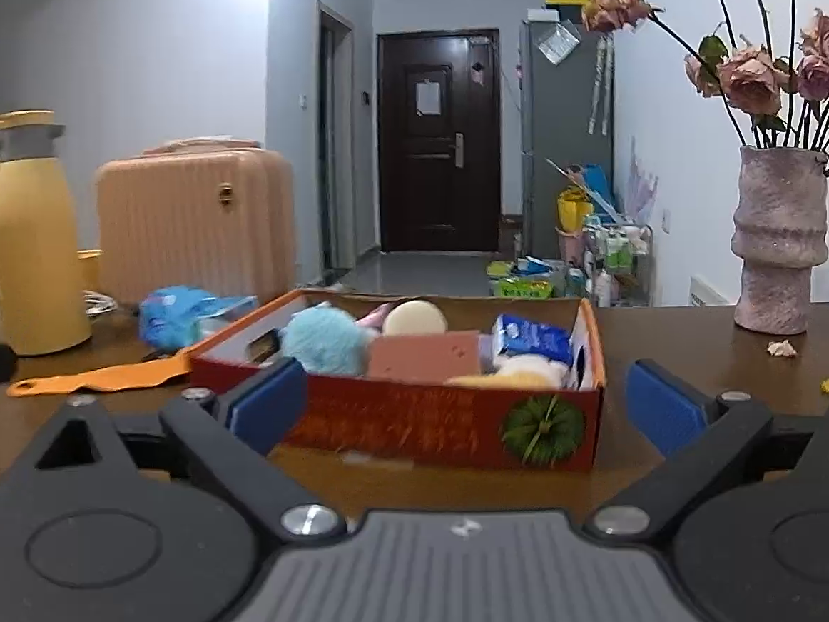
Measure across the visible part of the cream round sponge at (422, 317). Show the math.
True span ~ 6.0 cm
Edge pixels: (385, 318), (445, 317)
Apparent span = sqrt((445 - 385)**2 + (318 - 317)**2) = 60 px
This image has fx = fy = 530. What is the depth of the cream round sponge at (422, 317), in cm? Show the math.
Depth = focal length * true span / apparent span = 530 * 6.0 / 60 = 53.0 cm
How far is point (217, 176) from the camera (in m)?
0.651
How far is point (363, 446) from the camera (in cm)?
37.2
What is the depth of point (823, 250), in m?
0.577
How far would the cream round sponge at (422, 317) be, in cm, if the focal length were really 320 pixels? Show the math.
Depth = focal length * true span / apparent span = 320 * 6.0 / 60 = 32.0 cm
